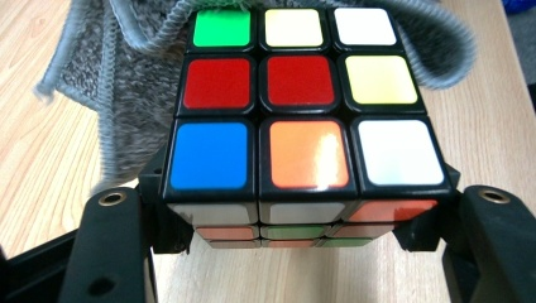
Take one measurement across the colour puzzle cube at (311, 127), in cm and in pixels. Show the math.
Actual size ~ 6.8 cm
Opposite edges: (173, 129), (432, 126)
Size in pixels = sqrt((432 - 173)**2 + (129 - 126)**2) = 259 px
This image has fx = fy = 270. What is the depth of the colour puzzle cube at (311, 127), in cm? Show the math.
Depth = focal length * actual size / size in pixels = 270 * 6.8 / 259 = 7.1 cm
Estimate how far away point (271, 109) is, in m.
0.073
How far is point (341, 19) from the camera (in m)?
0.087
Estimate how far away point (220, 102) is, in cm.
7.3
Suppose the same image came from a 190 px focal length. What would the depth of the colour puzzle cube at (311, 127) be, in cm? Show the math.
Depth = focal length * actual size / size in pixels = 190 * 6.8 / 259 = 5.0 cm
